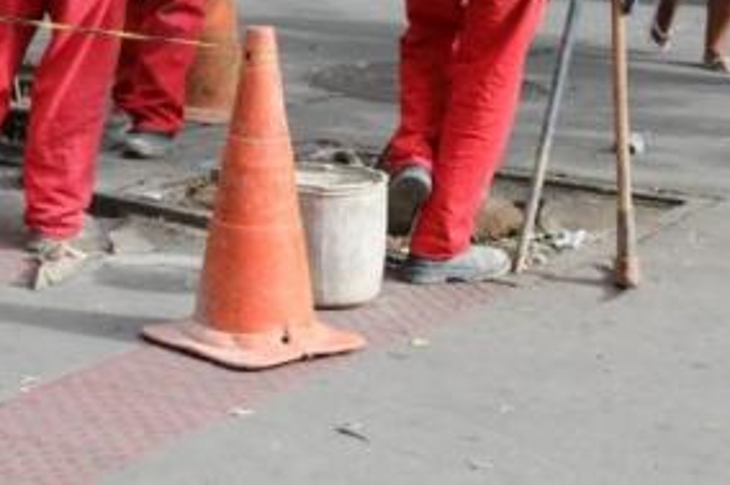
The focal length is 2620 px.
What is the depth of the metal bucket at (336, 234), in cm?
665.6
